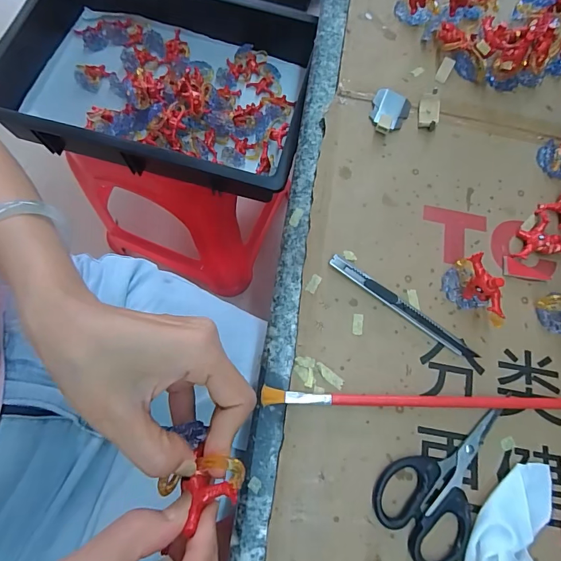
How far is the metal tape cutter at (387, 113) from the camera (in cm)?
36.1
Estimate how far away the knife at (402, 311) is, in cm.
30.5
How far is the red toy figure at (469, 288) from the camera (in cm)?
29.5
